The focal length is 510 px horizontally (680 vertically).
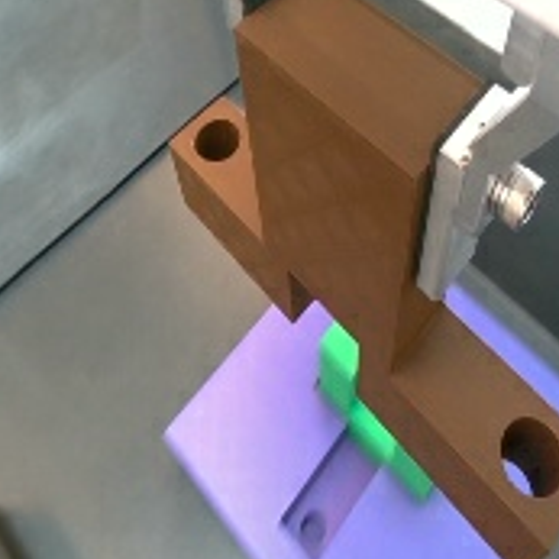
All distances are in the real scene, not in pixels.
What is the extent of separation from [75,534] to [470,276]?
15.18 inches

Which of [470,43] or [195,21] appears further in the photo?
[195,21]

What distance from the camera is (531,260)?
0.436 m

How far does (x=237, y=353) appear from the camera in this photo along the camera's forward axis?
0.404 m

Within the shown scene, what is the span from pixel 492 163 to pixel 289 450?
0.293 metres

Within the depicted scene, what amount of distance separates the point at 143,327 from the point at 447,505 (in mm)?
292

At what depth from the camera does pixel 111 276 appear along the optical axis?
50.8 cm

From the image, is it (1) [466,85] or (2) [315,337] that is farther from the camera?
(2) [315,337]

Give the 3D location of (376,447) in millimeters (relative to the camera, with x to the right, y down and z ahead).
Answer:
(70, 91, 358)

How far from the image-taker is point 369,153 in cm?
11.0

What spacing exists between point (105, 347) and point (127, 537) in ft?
0.440

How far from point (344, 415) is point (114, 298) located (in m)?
0.246

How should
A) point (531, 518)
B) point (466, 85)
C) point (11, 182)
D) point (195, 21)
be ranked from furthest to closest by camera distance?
point (195, 21) > point (11, 182) > point (531, 518) > point (466, 85)

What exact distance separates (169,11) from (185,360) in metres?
0.299

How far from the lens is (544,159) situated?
39.7 cm

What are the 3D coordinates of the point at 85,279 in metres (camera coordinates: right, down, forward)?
(-0.188, 0.000, 0.508)

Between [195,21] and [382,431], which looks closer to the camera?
[382,431]

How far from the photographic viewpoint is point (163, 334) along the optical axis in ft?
1.562

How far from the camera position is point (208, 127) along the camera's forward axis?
21.7 centimetres

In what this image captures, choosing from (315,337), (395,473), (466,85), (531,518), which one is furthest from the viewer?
(315,337)

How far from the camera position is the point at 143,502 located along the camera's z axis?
414mm

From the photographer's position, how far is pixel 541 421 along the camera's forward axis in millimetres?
147

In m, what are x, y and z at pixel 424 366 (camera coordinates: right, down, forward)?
(0.047, 0.021, 0.159)
